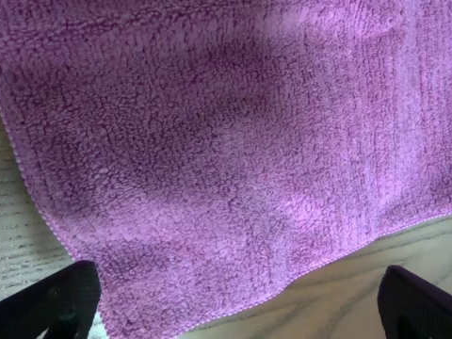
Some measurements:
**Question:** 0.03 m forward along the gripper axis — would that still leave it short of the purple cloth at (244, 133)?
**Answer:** yes

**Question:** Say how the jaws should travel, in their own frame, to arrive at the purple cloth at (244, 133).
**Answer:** right 0.004 m, then up 0.024 m, then forward 0.069 m

